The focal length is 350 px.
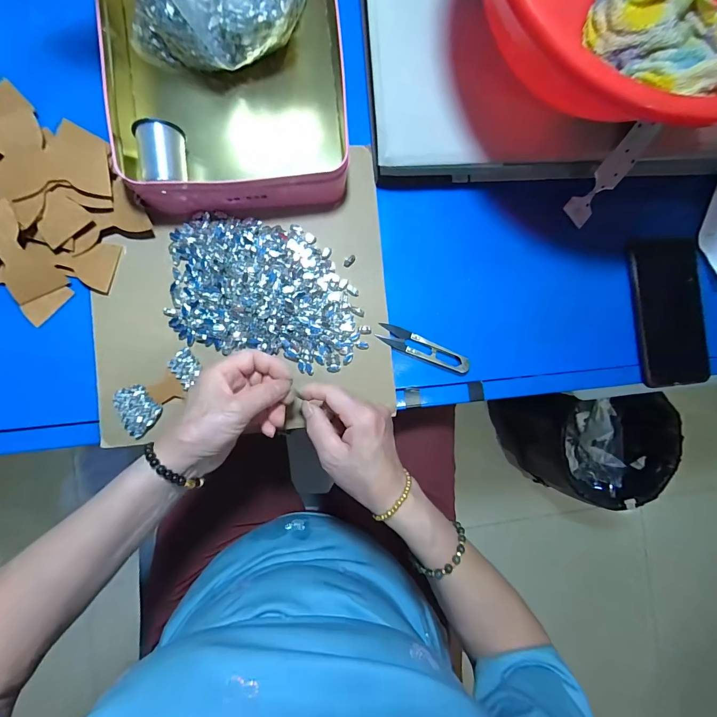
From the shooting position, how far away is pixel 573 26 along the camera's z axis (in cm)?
31.4

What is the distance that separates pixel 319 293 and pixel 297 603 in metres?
0.270

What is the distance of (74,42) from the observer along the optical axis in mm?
346

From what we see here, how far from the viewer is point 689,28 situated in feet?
0.939

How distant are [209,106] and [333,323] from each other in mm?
251

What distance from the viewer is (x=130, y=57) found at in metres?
0.344

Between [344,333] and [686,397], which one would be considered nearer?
[344,333]

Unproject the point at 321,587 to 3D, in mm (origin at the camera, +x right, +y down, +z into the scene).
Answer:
(-31, 192, 295)

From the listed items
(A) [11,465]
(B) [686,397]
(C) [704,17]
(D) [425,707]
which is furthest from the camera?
(A) [11,465]

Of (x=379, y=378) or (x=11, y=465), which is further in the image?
(x=11, y=465)

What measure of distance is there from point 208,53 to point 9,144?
19.3 cm

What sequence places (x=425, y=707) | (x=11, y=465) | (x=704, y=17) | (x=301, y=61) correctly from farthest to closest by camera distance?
(x=11, y=465) → (x=301, y=61) → (x=704, y=17) → (x=425, y=707)

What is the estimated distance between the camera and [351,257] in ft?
1.197

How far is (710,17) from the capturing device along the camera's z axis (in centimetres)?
28.5

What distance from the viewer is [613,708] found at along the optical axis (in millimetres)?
1199

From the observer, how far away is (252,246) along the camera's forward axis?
34.3 centimetres

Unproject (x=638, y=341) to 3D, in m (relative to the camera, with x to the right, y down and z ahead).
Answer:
(0.310, -0.019, 0.391)

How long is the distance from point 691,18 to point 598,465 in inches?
29.79

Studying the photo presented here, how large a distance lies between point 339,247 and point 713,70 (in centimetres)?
32.3

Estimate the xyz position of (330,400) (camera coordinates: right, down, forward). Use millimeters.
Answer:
(-23, 35, 293)

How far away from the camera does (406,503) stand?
0.969ft

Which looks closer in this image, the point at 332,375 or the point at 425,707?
the point at 425,707

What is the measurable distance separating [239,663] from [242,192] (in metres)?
0.361
